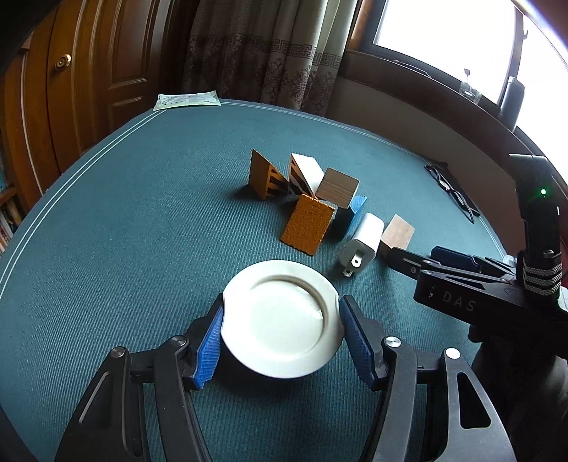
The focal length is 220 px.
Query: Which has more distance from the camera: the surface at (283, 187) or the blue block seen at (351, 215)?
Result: The surface at (283, 187).
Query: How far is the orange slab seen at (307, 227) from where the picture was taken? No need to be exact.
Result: Around 17 centimeters.
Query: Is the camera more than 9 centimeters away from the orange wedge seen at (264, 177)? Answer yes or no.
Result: Yes.
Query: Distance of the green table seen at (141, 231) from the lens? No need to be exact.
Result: Around 15 centimeters.
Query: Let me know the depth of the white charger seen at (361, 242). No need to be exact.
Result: Around 15 centimeters.
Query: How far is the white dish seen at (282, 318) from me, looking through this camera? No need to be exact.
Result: Around 11 centimeters.
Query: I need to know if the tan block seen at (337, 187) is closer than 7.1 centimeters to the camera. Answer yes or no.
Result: No.
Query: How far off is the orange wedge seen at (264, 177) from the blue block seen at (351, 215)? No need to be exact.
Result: Around 8 centimeters.
